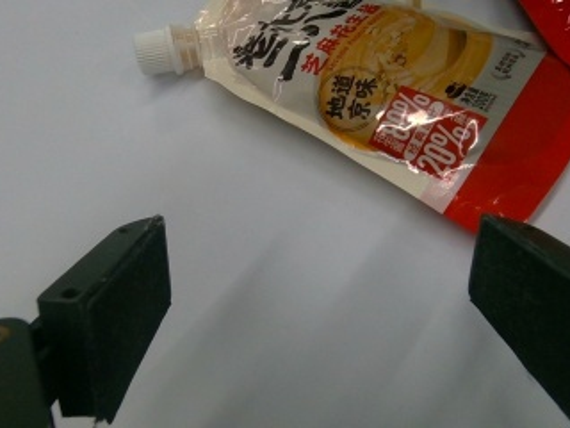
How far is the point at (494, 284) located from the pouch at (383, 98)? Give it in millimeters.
roughly 73 mm
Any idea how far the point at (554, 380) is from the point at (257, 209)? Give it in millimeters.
It comes to 97 mm.
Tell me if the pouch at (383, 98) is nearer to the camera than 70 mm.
No.
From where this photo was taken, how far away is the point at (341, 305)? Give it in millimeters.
That's 122 mm.
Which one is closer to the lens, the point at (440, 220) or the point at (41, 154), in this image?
It's the point at (440, 220).
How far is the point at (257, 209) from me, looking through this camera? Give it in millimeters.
Roughly 140 mm.
